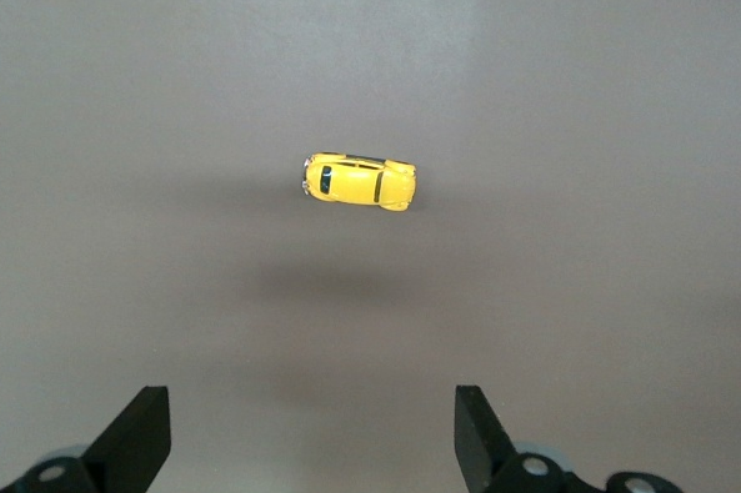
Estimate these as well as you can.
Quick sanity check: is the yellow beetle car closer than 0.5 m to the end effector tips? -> yes
